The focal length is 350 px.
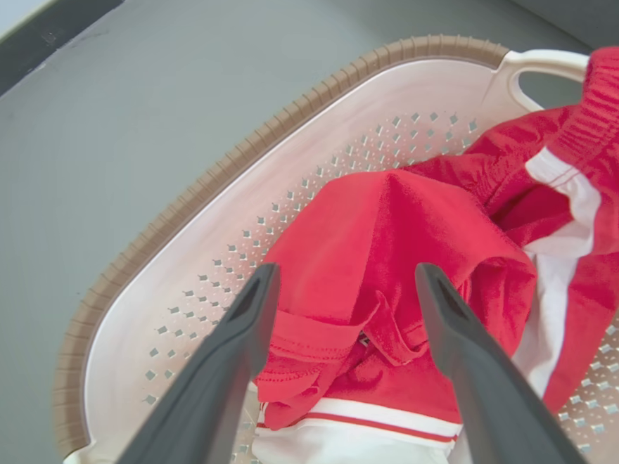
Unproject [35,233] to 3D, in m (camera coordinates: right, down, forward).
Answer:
(-0.289, 0.001, 0.395)

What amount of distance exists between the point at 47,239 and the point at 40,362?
12.4cm

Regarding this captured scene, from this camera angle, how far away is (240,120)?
0.366 meters

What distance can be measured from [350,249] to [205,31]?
37.0 centimetres

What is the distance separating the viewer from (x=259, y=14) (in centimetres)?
40.0

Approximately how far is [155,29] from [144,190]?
21.7 centimetres

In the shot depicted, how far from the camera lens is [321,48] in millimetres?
365

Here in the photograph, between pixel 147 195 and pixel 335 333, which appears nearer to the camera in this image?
pixel 335 333

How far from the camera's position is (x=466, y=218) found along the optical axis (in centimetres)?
16.4

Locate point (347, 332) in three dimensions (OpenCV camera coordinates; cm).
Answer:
(2.1, 5.3, 18.3)

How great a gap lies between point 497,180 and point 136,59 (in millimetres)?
442

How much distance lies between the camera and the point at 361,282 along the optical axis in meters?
0.183

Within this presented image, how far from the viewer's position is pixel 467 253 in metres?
0.161

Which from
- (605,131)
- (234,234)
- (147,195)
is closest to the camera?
(605,131)

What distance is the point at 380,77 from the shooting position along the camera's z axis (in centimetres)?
18.6

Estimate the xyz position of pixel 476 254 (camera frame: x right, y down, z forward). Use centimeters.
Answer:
(8.0, 1.1, 15.8)

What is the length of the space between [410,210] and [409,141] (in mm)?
93

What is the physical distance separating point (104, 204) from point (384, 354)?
33.3 cm

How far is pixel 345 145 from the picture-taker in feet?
0.743

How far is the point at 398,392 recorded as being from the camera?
0.216 metres

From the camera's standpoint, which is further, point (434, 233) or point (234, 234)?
point (234, 234)

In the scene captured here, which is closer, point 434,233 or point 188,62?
point 434,233

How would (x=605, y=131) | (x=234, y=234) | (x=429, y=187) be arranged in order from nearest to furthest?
(x=605, y=131) < (x=429, y=187) < (x=234, y=234)
